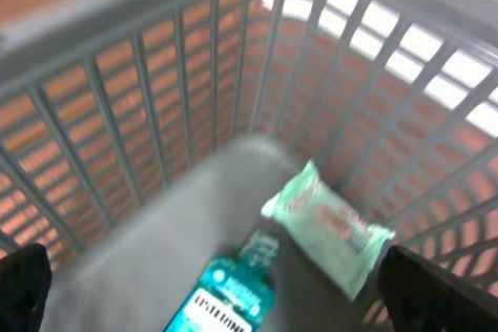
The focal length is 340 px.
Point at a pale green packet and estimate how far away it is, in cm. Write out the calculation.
Pixel: (341, 242)
Edge pixels: (287, 184), (372, 266)
Size in the image = √((372 − 287)² + (266 − 184)²) = 118 px
Physical size ≈ 11.6 cm
Depth = focal length × physical size ÷ size in the image = 340 × 11.6 ÷ 118 = 33.4 cm
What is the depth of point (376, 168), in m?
0.335
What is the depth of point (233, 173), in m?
0.412
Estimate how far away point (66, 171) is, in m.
0.257
